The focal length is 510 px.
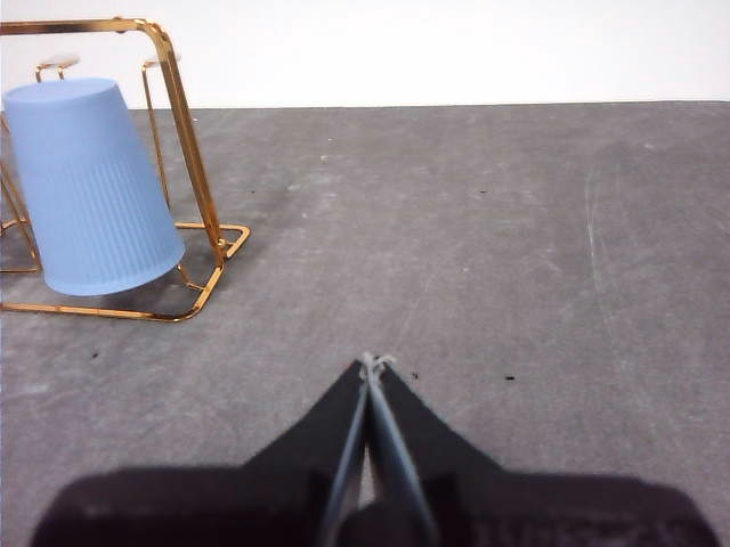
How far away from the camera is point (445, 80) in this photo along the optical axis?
71.4cm

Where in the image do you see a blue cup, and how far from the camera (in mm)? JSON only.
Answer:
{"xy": [95, 188], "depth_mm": 276}

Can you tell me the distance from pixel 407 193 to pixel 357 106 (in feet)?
0.990

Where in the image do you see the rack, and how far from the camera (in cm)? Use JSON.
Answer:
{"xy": [184, 127], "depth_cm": 33.1}

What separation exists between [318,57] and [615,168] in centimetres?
41.9

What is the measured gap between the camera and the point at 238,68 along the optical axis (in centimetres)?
72.8

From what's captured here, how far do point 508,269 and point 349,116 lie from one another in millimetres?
406

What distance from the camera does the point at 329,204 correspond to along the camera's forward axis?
0.478 m

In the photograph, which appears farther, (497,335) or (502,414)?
(497,335)

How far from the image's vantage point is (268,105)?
75.4cm

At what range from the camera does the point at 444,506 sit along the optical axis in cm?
6.2

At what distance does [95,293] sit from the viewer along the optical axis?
0.296 m

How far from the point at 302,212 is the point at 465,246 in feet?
0.507

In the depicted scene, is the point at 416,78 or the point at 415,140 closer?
the point at 415,140

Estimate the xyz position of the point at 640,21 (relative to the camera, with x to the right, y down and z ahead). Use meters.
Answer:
(0.336, -0.317, 0.651)

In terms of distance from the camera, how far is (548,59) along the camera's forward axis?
0.688 meters

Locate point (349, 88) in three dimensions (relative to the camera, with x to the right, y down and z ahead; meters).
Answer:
(-0.035, -0.261, 0.731)

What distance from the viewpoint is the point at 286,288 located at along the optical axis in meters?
0.368

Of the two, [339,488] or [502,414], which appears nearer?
[339,488]
